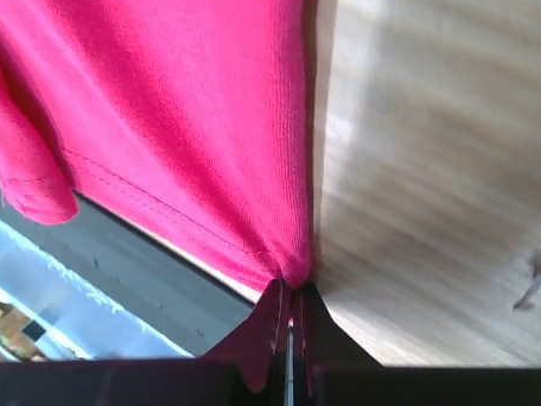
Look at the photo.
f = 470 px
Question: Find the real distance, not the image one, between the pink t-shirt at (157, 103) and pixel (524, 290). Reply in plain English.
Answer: About 97 mm, straight-line.

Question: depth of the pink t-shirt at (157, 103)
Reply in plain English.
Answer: Roughly 122 mm.

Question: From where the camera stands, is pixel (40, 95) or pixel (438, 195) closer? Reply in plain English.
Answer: The closer one is pixel (438, 195).

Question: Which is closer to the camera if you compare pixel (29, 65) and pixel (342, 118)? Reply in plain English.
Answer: The closer one is pixel (342, 118).

